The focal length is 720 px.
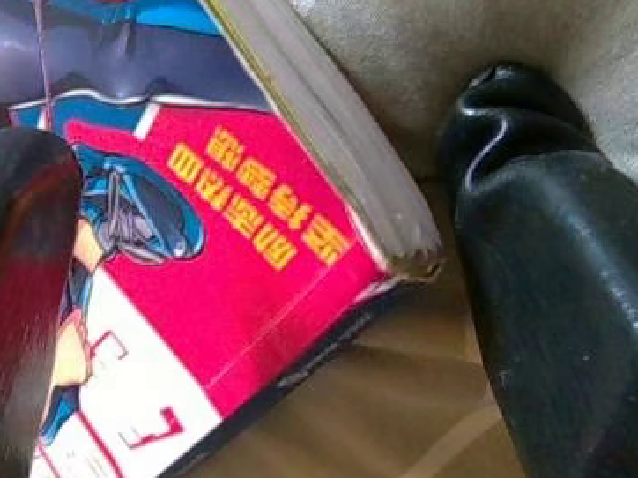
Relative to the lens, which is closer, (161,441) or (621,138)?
(621,138)

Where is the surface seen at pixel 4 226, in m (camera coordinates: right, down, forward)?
(-0.029, -0.001, 0.062)

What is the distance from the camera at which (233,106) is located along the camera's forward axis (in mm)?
97

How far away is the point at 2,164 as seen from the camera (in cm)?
7.1

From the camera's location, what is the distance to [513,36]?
0.087 metres

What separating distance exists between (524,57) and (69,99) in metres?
0.079

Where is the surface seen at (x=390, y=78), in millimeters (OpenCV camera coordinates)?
(9, -22, 97)

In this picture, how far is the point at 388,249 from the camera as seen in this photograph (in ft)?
0.288

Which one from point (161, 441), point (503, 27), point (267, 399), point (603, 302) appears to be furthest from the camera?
point (161, 441)

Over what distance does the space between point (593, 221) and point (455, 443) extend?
0.065 m

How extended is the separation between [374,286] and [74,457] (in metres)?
0.111

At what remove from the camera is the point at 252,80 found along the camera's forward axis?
3.73 inches

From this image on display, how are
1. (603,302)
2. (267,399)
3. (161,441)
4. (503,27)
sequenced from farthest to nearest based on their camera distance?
(161,441) → (267,399) → (503,27) → (603,302)

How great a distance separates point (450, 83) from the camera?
9.4 centimetres

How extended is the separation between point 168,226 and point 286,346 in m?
0.029

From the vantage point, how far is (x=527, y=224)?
0.241 feet

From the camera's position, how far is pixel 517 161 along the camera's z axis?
78 millimetres

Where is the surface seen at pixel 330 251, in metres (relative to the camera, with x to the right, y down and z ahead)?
(0.001, 0.002, 0.093)

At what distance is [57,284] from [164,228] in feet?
0.113

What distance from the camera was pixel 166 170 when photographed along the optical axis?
11.2 centimetres

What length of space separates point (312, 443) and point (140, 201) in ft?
0.186

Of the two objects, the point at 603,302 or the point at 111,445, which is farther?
the point at 111,445

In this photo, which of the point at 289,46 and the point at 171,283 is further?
the point at 171,283
